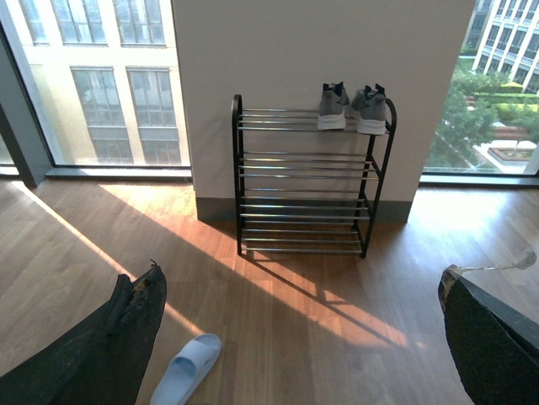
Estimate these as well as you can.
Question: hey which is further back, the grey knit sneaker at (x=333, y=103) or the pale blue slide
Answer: grey knit sneaker

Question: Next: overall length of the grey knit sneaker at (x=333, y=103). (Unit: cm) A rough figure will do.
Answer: 13

